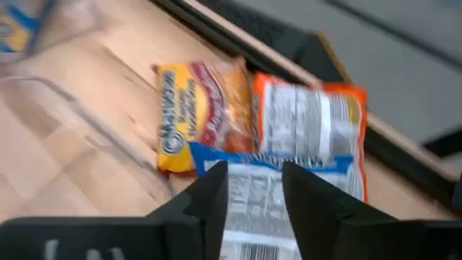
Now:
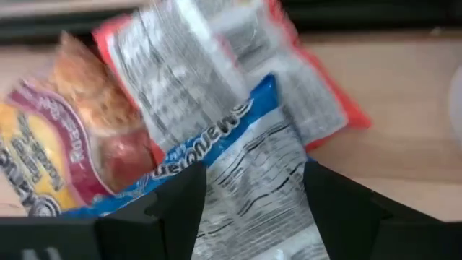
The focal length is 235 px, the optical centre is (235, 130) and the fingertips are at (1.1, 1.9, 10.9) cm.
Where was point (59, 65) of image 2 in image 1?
[232, 74]
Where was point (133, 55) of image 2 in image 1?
[281, 106]
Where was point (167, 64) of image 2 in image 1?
[296, 124]
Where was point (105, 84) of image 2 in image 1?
[247, 101]
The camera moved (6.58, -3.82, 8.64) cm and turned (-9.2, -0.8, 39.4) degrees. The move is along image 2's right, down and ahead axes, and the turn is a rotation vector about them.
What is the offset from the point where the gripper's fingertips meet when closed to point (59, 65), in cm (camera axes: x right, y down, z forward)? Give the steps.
Same point in image 1: (232, 74)
Lens distortion: small
Corrected for the turn = (232, 74) rotated by (9.2, 0.8, -39.4) degrees = (186, 50)
Disparity in x = 186 - 59 = 127 px
Pixels from centre = 186 - 235 = -49 px
Depth = (focal length · move right - pixels from centre · move ahead) / disparity = (235 · 6.58 - (-49) · 8.64) / 127 = (1546.3 - (-423.36)) / 127 = 1969.66 / 127 = 15.5 cm
Right of the camera ≈ -11.8 cm
Down from the camera ≈ -4.4 cm
Offset = (right, down, depth) - fingertips = (-11.8, -4.4, 15.5) - (1.1, 1.9, 10.9) = (-12.9, -6.3, 4.6) cm
Is that point where the fingertips would close? no
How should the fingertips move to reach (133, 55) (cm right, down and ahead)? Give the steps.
Same point in image 1: (281, 106)
Lens distortion: small
Corrected for the turn = (281, 106) rotated by (9.2, 0.8, -39.4) degrees = (246, 44)
Disparity in x = 246 - 133 = 113 px
Pixels from centre = 246 - 235 = 11 px
Depth = (focal length · move right - pixels from centre · move ahead) / disparity = (235 · 6.58 - 11 · 8.64) / 113 = (1546.3 - 95.04) / 113 = 1451.26 / 113 = 12.8 cm
Right of the camera = (x - centre x) · depth / focal length = (133 - 235) · 12.8 / 235 = -5.6 cm
Down from the camera = (y - centre y) · depth / focal length = (55 - 130) · 12.8 / 235 = -4.1 cm
Offset = (right, down, depth) - fingertips = (-5.6, -4.1, 12.8) - (1.1, 1.9, 10.9) = (-6.7, -6.0, 1.9) cm
Is that point where the fingertips would close? no
